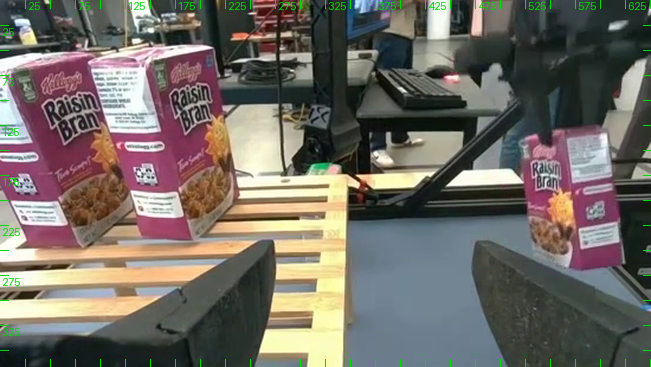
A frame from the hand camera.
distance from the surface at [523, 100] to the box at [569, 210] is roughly 0.10 metres
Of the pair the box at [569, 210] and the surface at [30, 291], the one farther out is the box at [569, 210].
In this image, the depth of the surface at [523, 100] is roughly 0.34 metres.
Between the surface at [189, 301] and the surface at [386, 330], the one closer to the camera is the surface at [189, 301].
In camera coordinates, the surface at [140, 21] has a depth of 5.07 metres.
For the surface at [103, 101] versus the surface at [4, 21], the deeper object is the surface at [4, 21].
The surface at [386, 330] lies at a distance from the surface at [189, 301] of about 0.37 metres.
